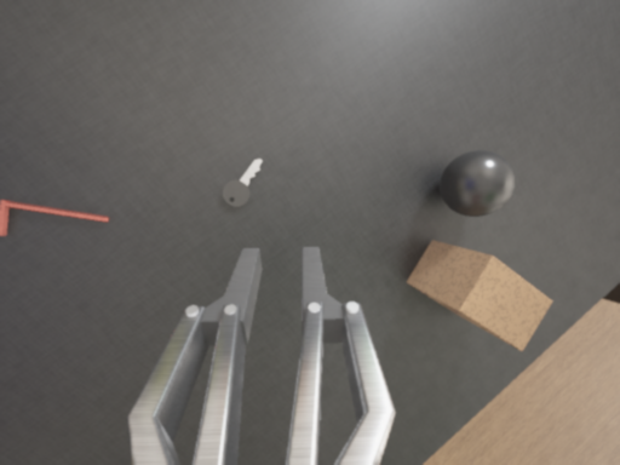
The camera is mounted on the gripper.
- the box at <481, 292> observed depth: 21.7 cm.
- deeper of pixel <228, 13> and pixel <388, 184>: Pixel <388, 184>.
- point-to-point distance the box at <481, 292>–the ball at <477, 183>: 8.4 cm.
- the hex key at <41, 210> depth estimate: 19.8 cm.
- pixel <529, 223> or the ball at <477, 183> farther away: Pixel <529, 223>.
- estimated 3D distance, pixel <388, 184> to the hex key at <41, 210>: 26.4 cm.
- pixel <195, 5> depth (from camera): 20.6 cm.
- pixel <343, 244> z distance from camera: 26.1 cm.
